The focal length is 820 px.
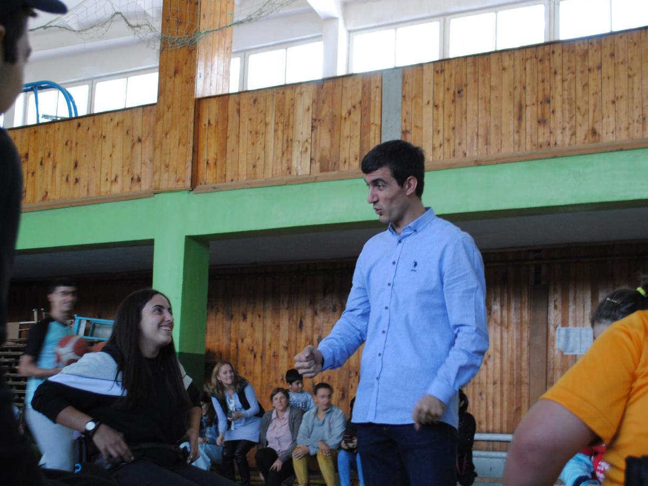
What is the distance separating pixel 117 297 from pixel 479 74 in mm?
6992

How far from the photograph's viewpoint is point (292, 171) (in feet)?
28.5

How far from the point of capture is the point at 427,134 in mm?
8106

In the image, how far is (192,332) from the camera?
29.7ft

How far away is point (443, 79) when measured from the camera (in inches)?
319

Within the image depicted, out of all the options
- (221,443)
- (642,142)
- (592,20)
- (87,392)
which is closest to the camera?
(87,392)

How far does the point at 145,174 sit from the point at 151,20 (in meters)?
6.13

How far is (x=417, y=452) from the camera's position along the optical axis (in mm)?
2706

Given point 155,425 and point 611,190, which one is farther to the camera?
point 611,190

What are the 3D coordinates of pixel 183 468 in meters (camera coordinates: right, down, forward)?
(-0.59, 0.94, 3.45)

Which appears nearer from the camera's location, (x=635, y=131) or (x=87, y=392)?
(x=87, y=392)

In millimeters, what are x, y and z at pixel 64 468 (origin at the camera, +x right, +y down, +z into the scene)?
(-1431, 1239, 4548)

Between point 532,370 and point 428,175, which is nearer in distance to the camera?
point 428,175

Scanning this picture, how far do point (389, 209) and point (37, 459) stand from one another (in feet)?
7.39

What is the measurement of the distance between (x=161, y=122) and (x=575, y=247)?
5.03 m

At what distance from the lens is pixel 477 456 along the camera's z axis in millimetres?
9143

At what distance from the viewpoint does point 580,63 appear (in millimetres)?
7539

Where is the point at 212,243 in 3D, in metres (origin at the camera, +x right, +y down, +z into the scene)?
(-1.41, 0.00, 10.46)

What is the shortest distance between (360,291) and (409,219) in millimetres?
371

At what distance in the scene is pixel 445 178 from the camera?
7878 mm

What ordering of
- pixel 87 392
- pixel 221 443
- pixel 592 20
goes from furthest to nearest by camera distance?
pixel 592 20 → pixel 221 443 → pixel 87 392

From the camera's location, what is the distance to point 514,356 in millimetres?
9823

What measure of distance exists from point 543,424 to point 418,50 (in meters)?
12.6
